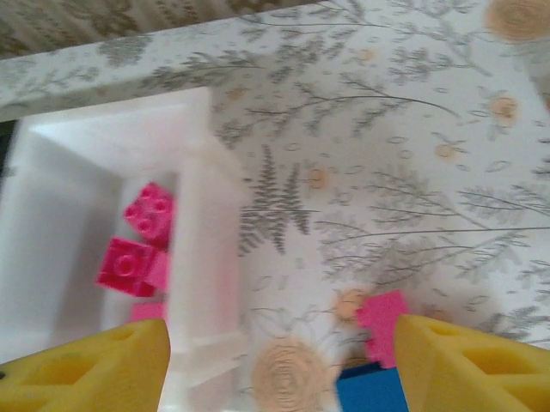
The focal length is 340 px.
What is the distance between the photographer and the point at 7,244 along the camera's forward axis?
0.173 m

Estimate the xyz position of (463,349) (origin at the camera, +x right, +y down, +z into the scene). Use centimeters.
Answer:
(3.9, 3.0, 7.0)

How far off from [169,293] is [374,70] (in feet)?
0.632

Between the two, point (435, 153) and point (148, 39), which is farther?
point (148, 39)

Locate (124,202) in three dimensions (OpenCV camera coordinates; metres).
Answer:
(-0.115, -0.002, 0.251)

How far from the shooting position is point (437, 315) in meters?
0.177

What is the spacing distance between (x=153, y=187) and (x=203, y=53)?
5.07 inches

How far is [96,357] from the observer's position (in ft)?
0.229

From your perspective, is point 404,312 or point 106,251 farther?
point 106,251

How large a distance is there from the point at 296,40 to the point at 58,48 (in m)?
0.269

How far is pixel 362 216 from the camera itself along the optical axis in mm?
203

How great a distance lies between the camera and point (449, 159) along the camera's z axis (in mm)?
198

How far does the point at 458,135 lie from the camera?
0.201m

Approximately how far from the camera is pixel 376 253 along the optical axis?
19.4 centimetres

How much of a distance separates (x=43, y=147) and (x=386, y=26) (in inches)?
9.34

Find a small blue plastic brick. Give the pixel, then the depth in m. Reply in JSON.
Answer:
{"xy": [369, 391], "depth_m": 0.147}

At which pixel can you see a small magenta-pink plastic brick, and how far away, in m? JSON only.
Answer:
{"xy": [382, 324], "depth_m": 0.163}

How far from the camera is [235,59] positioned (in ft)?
0.869

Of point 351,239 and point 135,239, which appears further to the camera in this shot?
point 135,239
